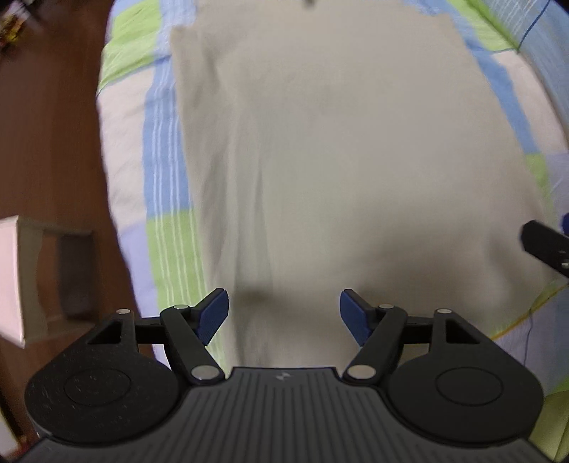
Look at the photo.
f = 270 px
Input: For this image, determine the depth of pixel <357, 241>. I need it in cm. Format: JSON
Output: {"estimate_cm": 17.7}
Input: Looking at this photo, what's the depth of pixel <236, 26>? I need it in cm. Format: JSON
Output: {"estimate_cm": 20.3}
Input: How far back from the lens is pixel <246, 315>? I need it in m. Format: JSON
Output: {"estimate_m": 0.174}
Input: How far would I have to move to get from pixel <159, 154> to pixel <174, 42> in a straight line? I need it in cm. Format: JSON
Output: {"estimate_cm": 13.6}
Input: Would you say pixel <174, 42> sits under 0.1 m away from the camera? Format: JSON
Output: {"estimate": false}
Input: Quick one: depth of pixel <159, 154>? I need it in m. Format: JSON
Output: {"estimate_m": 0.189}
